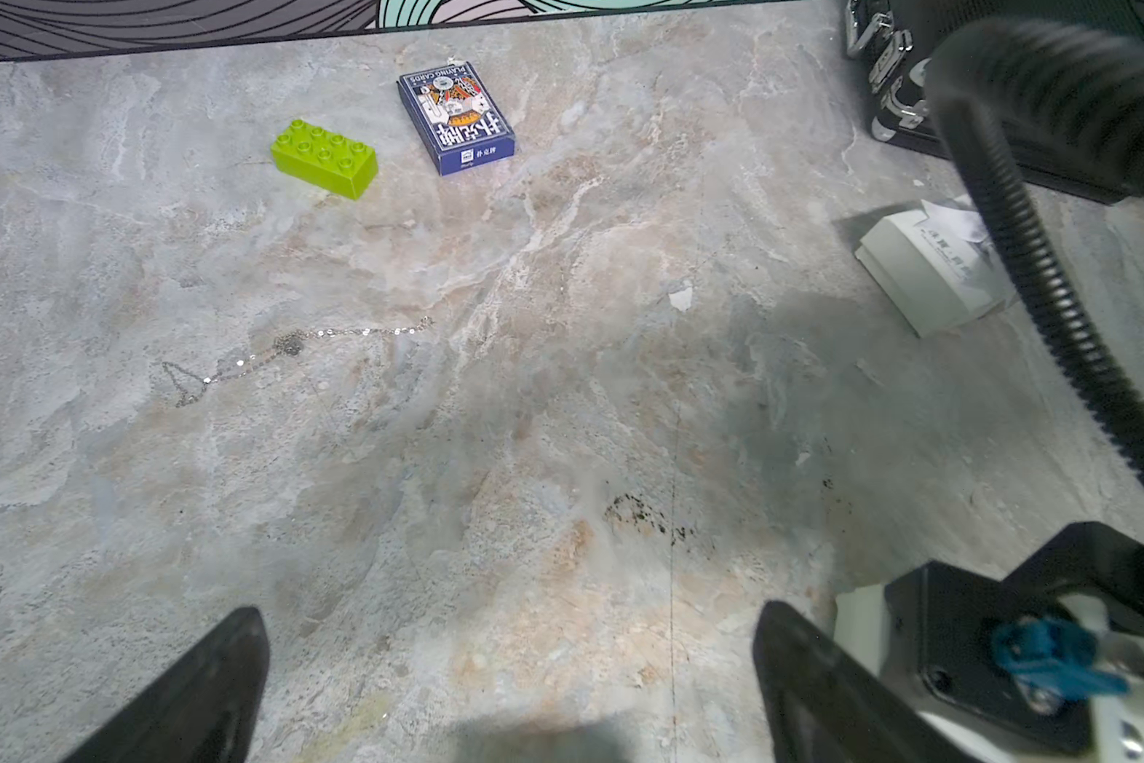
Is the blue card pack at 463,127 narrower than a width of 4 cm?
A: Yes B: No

B: No

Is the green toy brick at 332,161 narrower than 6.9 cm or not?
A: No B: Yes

B: Yes

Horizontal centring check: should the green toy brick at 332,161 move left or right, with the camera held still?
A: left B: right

B: right

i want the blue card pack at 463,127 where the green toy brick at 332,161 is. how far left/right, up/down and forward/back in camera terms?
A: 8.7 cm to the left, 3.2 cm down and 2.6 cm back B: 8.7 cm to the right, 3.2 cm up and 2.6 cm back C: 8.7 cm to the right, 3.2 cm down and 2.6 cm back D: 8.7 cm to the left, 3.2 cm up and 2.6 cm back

A: 8.7 cm to the left, 3.2 cm down and 2.6 cm back

